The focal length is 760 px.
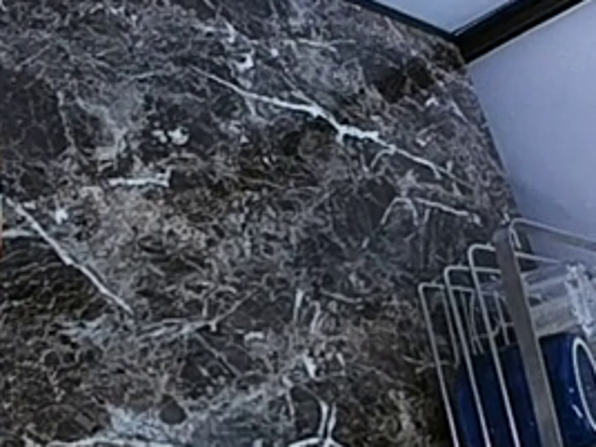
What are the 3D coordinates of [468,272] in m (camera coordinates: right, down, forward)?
(0.149, 0.041, 0.657)

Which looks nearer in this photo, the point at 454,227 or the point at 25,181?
the point at 25,181

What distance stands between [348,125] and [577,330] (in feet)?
0.778

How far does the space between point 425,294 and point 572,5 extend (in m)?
0.438

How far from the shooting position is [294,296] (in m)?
0.486

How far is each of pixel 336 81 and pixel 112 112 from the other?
23.9 centimetres

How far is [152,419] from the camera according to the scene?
37.2cm

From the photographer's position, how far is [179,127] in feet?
1.538

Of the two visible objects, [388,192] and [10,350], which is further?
[388,192]

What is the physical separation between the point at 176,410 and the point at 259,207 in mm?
157

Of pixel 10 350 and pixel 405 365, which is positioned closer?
pixel 10 350

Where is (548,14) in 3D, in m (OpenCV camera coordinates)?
(0.287, -0.247, 0.834)

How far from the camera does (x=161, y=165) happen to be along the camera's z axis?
0.446 meters

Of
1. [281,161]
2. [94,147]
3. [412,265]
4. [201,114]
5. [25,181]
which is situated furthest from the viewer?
[412,265]

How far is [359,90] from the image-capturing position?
2.105 feet

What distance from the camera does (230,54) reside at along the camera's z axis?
53.4cm

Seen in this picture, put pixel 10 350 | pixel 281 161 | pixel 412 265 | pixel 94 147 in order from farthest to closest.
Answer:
pixel 412 265 > pixel 281 161 > pixel 94 147 > pixel 10 350

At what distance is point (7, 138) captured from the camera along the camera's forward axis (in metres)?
0.375

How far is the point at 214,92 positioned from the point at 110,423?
0.792 ft

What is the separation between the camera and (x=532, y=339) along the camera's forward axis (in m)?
0.459

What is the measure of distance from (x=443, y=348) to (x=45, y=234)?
337 mm

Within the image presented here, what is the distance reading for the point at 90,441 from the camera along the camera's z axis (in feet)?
1.120

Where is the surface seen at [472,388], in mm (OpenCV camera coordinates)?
(119, 110, 501)
